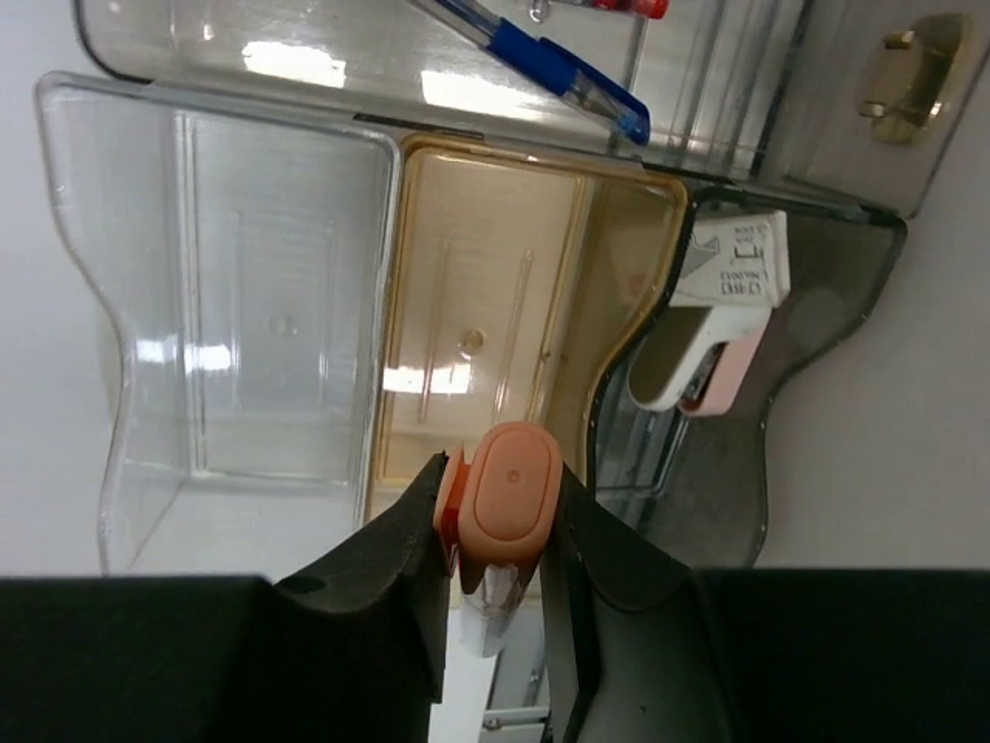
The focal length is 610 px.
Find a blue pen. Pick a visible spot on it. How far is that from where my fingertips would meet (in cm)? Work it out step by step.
Where the fingertips would meet: pixel (494, 467), depth: about 14.9 cm
Blue pen: pixel (542, 61), depth: about 19.1 cm
Forward = object depth - fingertip depth = 19.1 - 14.9 = 4.2 cm
Right of the fingertips: about 1.4 cm
Down from the fingertips: about -12.2 cm
Distance = sqrt(forward^2 + right^2 + down^2) = sqrt(4.2^2 + 1.4^2 + (-12.2)^2) = 13.0 cm
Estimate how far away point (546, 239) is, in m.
0.233
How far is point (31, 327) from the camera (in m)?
0.214
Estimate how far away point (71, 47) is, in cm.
18.0
